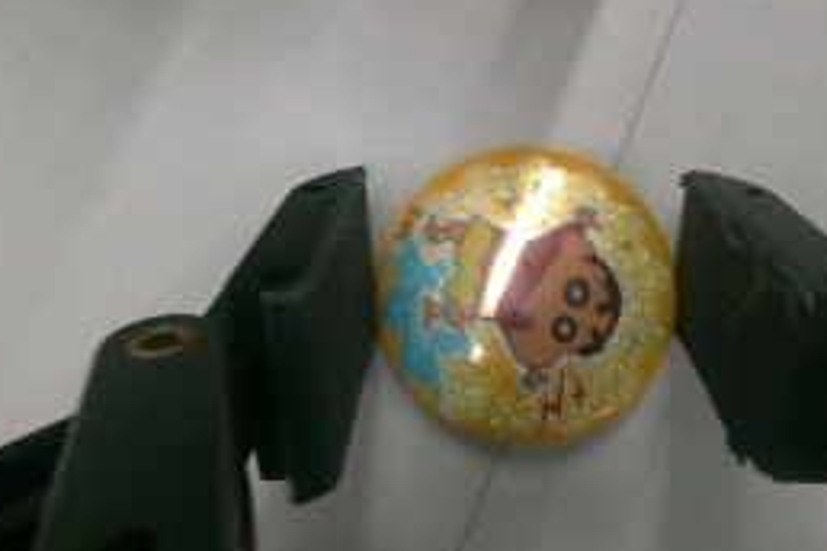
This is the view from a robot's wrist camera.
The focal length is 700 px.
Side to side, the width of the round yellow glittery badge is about 43 millimetres.
